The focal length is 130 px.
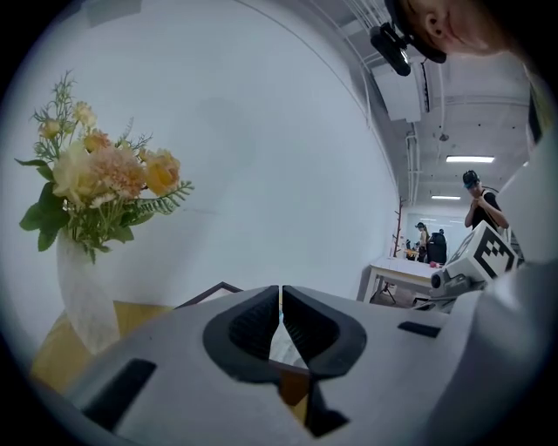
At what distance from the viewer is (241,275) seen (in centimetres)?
32.5

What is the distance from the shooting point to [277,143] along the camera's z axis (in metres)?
0.364

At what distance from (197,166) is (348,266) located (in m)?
0.872

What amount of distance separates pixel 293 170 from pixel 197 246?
35.0 cm

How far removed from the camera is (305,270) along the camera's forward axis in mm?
484

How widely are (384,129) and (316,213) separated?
2.415 meters

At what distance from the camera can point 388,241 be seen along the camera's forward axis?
1.633m

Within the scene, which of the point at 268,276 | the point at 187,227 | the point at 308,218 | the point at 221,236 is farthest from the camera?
the point at 308,218

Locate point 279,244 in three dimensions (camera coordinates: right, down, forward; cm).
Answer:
(0.0, 6.6, 39.7)

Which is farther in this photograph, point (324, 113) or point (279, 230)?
point (324, 113)

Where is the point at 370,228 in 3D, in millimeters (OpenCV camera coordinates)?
(742, 49, 953)

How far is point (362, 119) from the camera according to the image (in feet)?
2.742

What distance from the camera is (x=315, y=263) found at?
51.8cm

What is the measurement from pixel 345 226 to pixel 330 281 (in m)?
0.301

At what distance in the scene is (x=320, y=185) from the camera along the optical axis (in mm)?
500

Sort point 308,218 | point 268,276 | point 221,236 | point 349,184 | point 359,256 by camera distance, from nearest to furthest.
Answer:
1. point 221,236
2. point 268,276
3. point 308,218
4. point 349,184
5. point 359,256

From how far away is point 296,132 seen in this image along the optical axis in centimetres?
40.5

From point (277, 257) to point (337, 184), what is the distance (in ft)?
1.473

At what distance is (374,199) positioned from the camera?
39.07 inches

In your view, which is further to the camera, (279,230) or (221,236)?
(279,230)

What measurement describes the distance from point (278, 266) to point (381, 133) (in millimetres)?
2175

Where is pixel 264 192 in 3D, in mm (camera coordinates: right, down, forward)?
(-40, -81, 352)

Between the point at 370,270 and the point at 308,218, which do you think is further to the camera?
the point at 370,270
